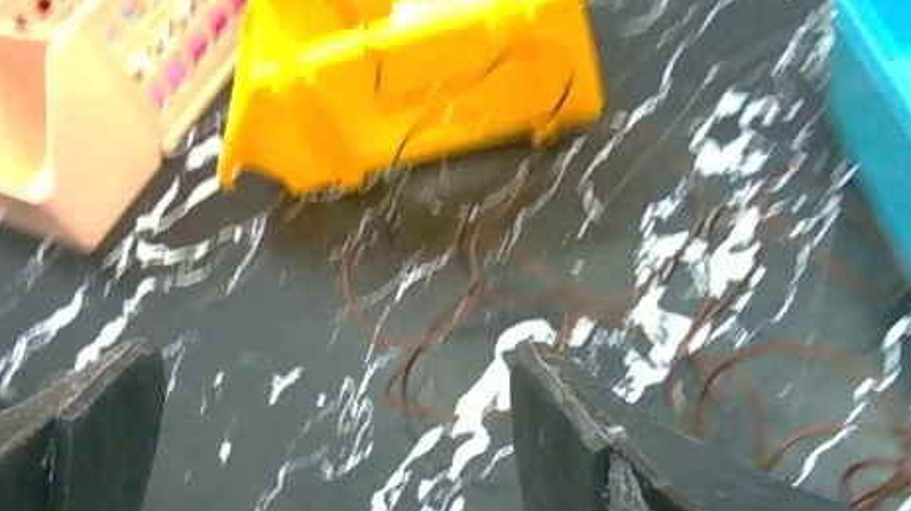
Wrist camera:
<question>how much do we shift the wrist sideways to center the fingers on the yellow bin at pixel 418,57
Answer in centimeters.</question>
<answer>right 3 centimeters</answer>
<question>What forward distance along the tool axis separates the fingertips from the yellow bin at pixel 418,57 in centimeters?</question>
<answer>19 centimeters</answer>
